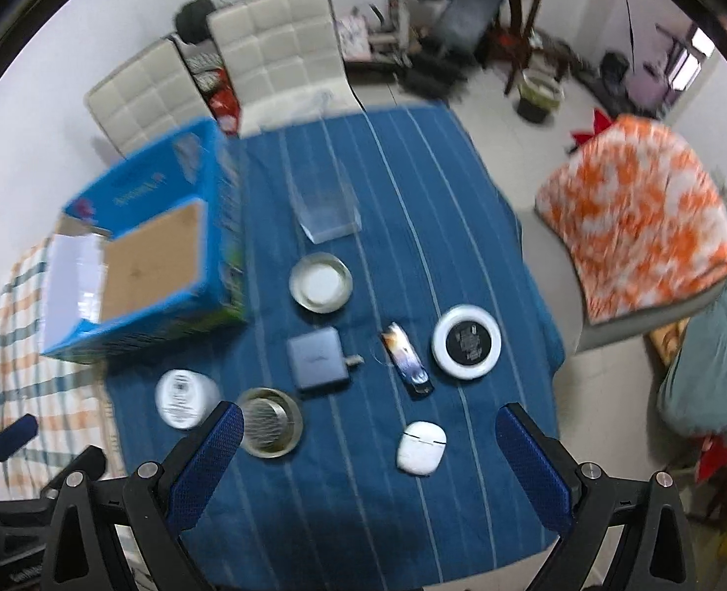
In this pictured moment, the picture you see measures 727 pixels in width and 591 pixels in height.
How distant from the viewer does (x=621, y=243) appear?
1.420ft

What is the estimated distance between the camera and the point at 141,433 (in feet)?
0.86

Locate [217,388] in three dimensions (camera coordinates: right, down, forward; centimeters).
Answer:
(-15.3, 9.4, 27.8)

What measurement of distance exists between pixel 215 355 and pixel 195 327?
3.7 centimetres

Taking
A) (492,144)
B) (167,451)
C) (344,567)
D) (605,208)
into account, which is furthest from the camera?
(492,144)

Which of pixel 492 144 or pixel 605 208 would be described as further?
pixel 492 144

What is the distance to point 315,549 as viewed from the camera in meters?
0.22

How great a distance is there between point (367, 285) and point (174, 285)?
0.769 ft

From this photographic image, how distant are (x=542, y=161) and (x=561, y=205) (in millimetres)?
870

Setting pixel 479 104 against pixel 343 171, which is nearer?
pixel 343 171

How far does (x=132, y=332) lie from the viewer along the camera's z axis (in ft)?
0.77

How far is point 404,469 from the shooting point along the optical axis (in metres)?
0.24

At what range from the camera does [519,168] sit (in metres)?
1.16

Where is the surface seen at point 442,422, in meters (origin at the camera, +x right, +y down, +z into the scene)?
(0.074, 0.119, 0.259)

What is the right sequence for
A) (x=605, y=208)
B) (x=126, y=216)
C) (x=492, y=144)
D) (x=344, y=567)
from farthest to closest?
(x=492, y=144)
(x=605, y=208)
(x=126, y=216)
(x=344, y=567)

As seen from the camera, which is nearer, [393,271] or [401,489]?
[401,489]

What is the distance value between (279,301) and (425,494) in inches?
9.56

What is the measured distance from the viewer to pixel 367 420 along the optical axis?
0.26 meters

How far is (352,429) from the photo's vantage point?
0.26 metres

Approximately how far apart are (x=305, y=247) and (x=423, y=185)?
0.16 m

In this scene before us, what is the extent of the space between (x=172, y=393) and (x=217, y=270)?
0.13 meters

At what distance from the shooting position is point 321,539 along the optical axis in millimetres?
225

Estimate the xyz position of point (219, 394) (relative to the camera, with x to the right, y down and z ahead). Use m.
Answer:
(-0.150, 0.100, 0.276)
